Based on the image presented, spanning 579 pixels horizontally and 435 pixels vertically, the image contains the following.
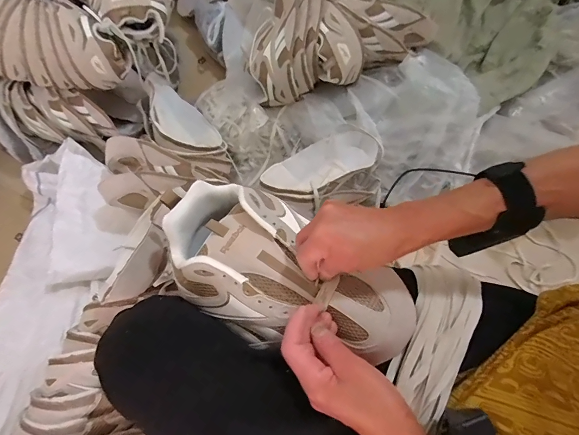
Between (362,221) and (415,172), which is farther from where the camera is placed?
(415,172)

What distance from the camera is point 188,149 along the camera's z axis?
25.50 inches

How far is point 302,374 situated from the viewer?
0.898ft

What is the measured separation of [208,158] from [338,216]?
44.6cm

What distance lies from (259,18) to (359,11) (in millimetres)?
308

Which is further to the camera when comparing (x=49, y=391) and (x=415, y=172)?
(x=415, y=172)

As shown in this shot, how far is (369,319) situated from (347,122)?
54.5 cm

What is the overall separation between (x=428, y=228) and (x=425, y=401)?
6.08 inches

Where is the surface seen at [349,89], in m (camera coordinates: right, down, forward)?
(0.138, -0.293, 0.768)

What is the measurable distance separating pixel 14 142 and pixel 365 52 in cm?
82.0

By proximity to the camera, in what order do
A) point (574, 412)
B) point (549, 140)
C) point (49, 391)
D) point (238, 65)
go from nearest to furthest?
point (574, 412), point (49, 391), point (549, 140), point (238, 65)

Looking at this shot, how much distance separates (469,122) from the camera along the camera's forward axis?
70.2 centimetres

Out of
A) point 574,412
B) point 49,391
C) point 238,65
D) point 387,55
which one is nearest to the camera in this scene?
point 574,412

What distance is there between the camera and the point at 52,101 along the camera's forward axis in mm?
716

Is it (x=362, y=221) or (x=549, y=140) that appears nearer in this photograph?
(x=362, y=221)

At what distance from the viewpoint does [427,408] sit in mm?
296

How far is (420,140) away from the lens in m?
0.704

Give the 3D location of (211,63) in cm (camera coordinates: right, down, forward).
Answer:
(-21.7, -42.7, 93.0)

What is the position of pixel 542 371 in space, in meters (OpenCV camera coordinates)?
(0.199, 0.121, 0.263)

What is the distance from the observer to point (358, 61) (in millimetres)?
725

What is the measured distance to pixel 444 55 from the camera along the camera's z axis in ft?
2.595

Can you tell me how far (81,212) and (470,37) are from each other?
0.981 m

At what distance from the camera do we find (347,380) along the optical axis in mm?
266
